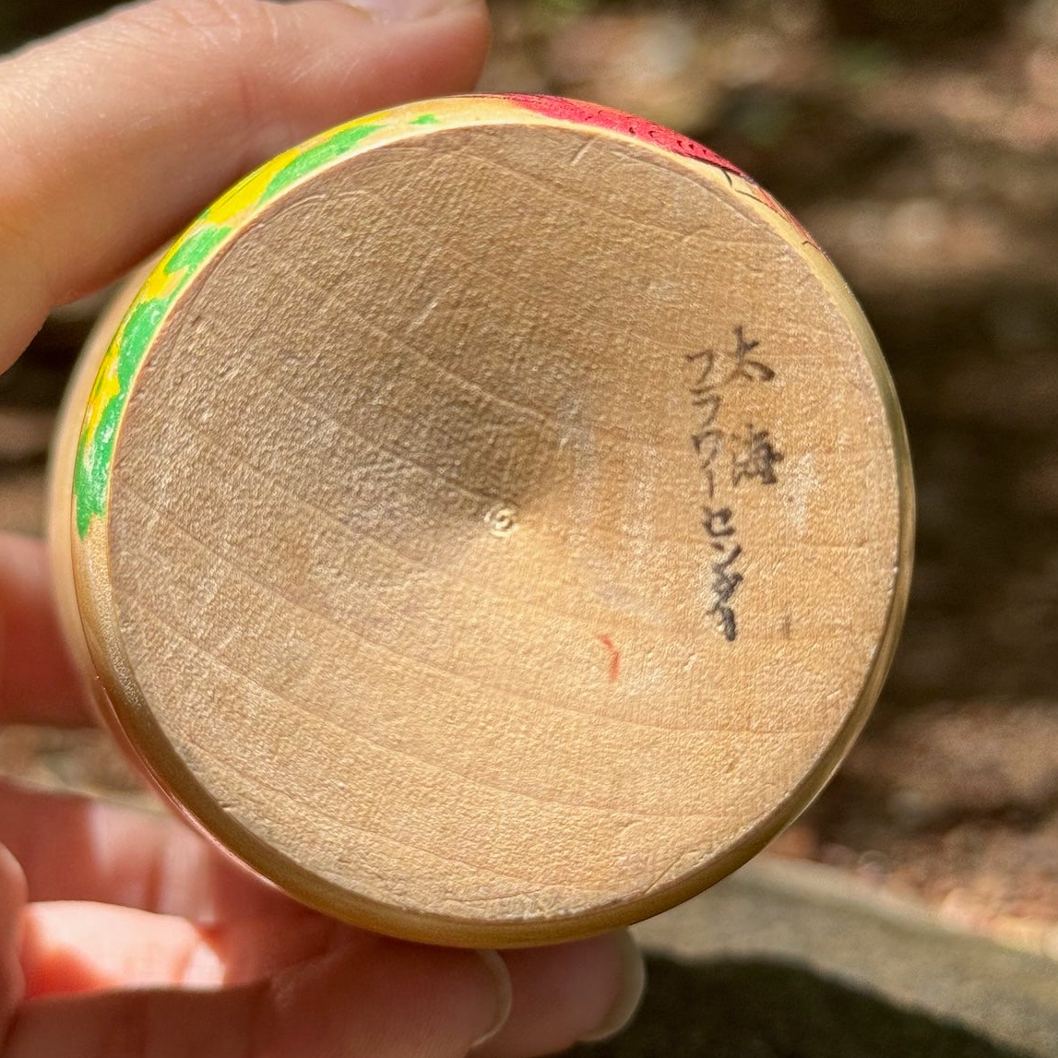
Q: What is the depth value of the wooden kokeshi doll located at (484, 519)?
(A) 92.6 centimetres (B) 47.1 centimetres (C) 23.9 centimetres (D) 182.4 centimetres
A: C
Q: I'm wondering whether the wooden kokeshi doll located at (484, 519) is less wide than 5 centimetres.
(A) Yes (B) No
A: B
